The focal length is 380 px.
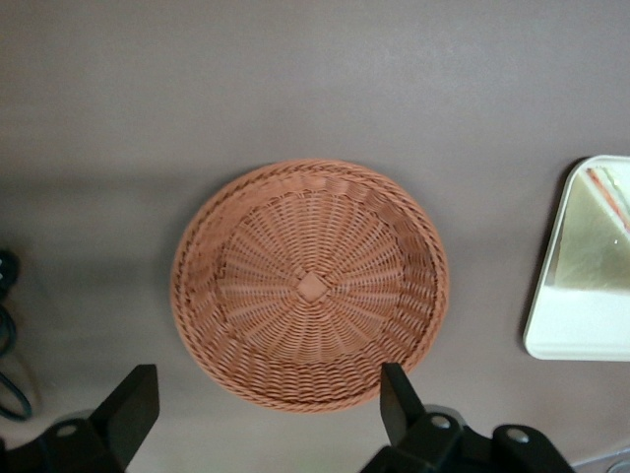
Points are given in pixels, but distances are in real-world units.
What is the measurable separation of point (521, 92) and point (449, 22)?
108 millimetres

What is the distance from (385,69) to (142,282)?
1.170 ft

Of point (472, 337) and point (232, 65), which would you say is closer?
point (232, 65)

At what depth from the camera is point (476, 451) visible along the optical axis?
0.327ft

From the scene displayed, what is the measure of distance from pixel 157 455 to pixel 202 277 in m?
0.297

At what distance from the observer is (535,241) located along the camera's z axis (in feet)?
1.515

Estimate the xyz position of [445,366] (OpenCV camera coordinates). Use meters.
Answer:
(0.172, 0.167, 0.511)

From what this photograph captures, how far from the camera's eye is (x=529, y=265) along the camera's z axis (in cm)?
47.2

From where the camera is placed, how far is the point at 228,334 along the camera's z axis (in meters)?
0.451

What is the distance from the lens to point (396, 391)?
0.123 meters

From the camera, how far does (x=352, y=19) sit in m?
0.372

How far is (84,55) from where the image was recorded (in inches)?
14.41

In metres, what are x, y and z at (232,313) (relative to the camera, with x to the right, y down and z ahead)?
(-0.100, 0.085, 0.448)

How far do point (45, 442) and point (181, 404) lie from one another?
449 millimetres

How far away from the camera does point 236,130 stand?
39.7cm

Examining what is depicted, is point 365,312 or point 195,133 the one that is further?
point 365,312

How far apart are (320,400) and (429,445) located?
0.380 metres

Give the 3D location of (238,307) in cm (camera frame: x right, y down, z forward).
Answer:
(-9.2, 7.7, 44.6)

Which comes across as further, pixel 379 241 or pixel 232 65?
pixel 379 241

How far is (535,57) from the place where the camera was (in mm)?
394

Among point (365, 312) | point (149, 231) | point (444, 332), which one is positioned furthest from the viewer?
point (444, 332)

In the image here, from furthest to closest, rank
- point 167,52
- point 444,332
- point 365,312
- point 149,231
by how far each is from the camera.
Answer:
point 444,332, point 365,312, point 149,231, point 167,52

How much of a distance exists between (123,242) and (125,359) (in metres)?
0.154
